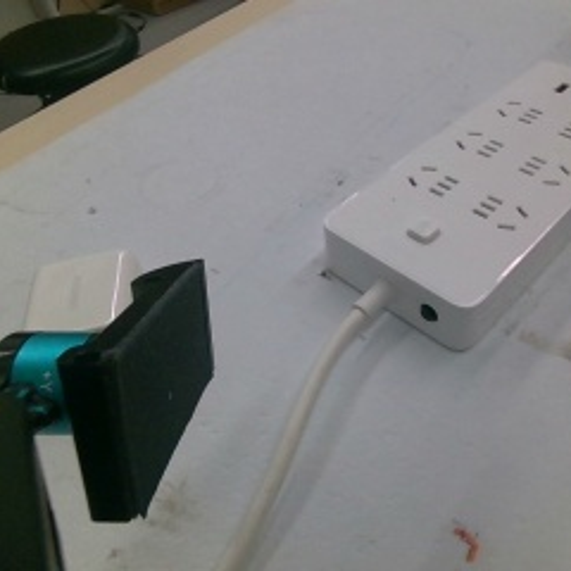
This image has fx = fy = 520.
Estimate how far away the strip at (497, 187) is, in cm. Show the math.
Real size ≈ 9.1 cm
Edges: (440, 134), (563, 247)
Size in the image = sqrt((563 - 440)^2 + (247 - 134)^2) = 167 px
Distance = focal length * real size / size in the image = 520 * 9.1 / 167 = 28.3 cm
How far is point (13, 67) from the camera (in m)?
1.013
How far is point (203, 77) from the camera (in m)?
0.417
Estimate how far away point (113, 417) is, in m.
0.070
